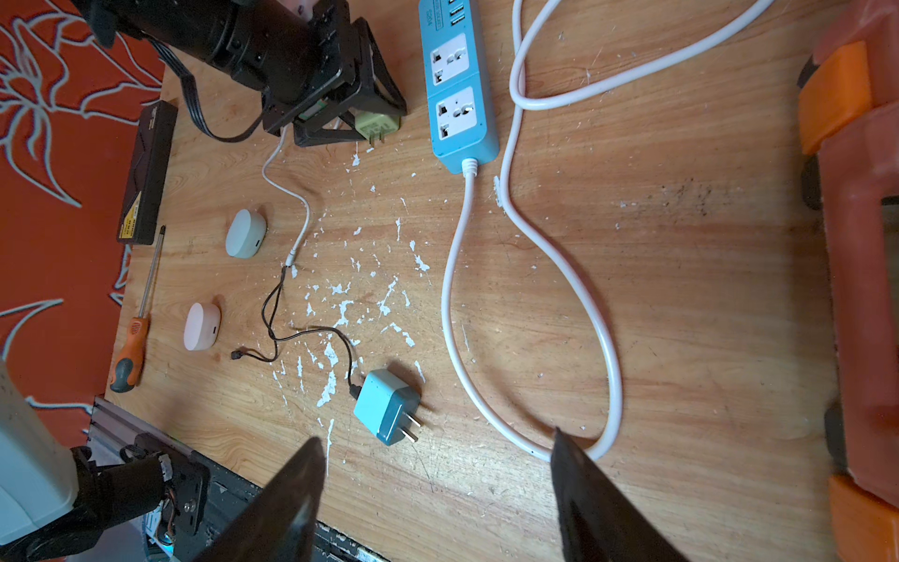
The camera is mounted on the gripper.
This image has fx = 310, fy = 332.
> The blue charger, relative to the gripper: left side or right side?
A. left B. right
A
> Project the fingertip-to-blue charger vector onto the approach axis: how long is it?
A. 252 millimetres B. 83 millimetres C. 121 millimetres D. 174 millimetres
C
